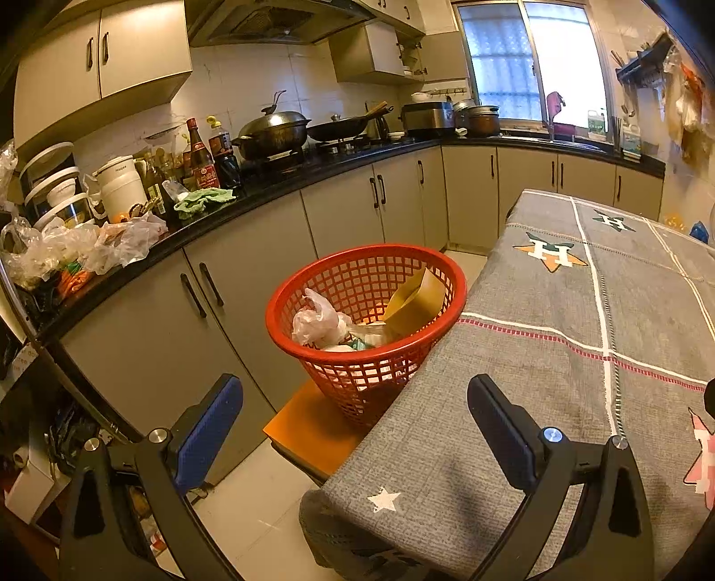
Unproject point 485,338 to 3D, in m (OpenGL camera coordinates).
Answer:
(0.101, -0.032, -0.196)

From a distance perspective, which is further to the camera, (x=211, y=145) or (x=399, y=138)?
(x=399, y=138)

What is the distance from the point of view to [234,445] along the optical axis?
775 mm

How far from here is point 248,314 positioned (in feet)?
2.416

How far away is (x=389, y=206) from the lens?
1162 mm

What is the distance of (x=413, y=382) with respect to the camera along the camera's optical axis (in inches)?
7.01

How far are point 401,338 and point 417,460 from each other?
0.549ft

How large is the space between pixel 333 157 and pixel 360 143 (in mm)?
369

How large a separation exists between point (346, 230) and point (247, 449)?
0.881 m

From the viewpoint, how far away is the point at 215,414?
81 mm

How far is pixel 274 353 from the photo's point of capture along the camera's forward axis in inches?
33.27

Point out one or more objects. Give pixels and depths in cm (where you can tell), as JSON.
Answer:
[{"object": "black counter", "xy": [268, 197], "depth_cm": 69.1}, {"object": "red mesh basket", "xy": [367, 264]}, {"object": "orange stool", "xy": [309, 425], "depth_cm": 35.1}, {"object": "crumpled white plastic bag", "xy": [315, 320], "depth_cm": 28.7}]

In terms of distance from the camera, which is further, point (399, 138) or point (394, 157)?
point (399, 138)

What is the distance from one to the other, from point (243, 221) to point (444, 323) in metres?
0.616

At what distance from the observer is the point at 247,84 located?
0.954m

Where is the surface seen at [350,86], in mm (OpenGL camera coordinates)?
(-32, 1413, -1445)

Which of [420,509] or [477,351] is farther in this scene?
[477,351]

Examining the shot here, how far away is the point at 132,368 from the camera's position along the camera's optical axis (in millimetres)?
483
